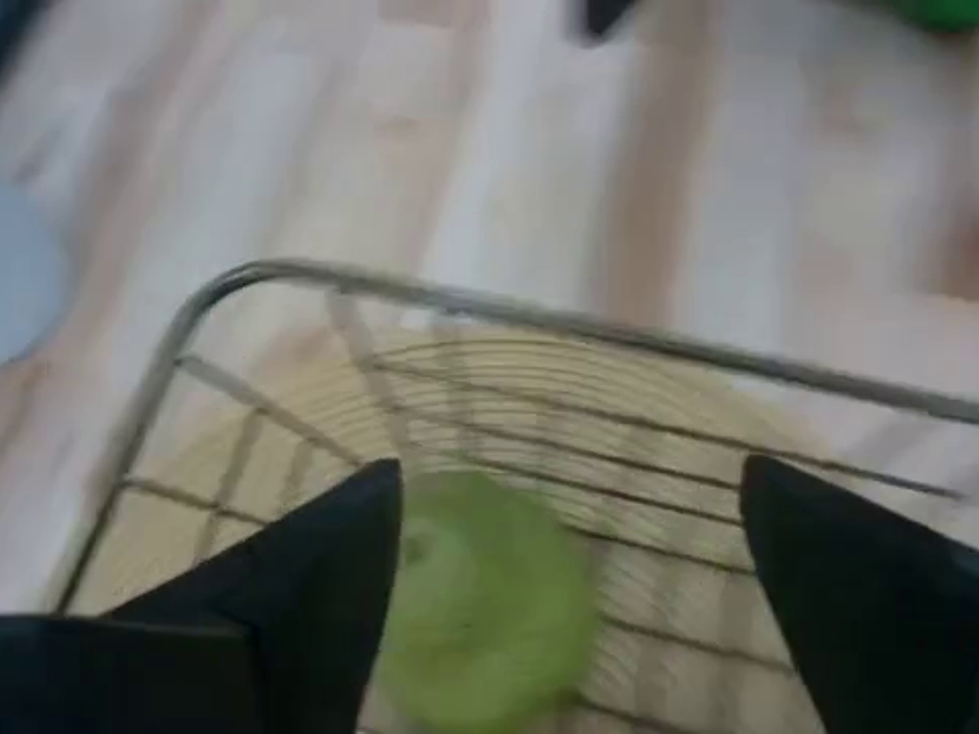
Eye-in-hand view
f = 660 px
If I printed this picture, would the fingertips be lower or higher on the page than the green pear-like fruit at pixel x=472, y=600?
higher

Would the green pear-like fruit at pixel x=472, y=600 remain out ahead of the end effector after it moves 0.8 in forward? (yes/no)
yes

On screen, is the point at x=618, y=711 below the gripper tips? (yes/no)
yes

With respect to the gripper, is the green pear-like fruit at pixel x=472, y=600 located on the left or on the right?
left

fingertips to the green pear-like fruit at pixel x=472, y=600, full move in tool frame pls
left 0.8 in / down 2.2 in / forward 1.7 in

